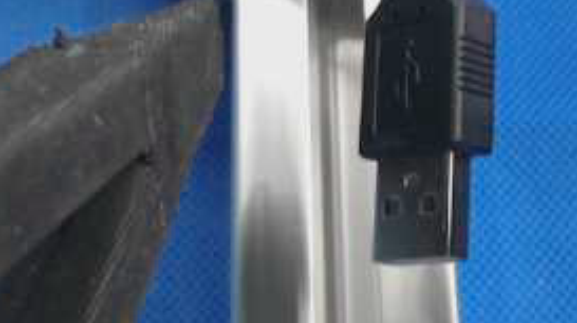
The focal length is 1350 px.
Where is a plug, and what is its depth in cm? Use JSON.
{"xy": [434, 26], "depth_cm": 16.1}
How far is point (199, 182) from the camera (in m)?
0.214
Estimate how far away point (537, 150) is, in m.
0.222
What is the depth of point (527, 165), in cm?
22.0
